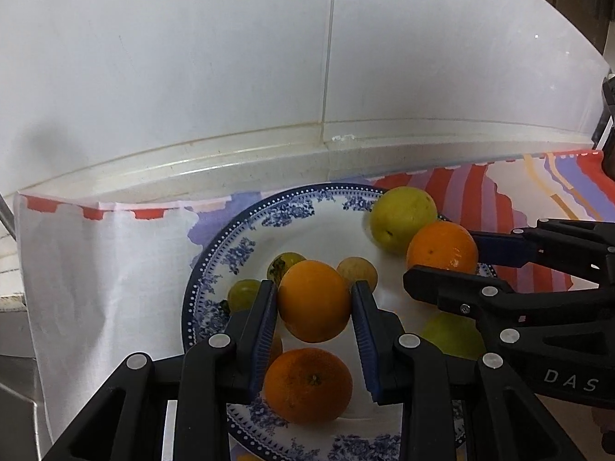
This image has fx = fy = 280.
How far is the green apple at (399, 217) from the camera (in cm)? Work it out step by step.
Physical span ≈ 4.9 cm
Edges: (377, 242), (424, 190)
Span in pixels = √((424 − 377)² + (242 − 190)²) = 70 px
Distance from the camera = focal length × physical span / span in pixels = 280 × 4.9 / 70 = 19.6 cm
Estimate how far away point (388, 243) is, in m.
0.191
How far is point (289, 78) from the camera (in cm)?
19.0
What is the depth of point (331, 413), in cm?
10.6
